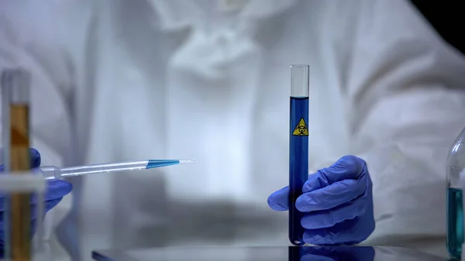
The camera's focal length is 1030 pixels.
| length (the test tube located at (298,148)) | 149 mm. |
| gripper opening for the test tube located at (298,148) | 15 mm. |
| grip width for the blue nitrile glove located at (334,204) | 86 mm. |
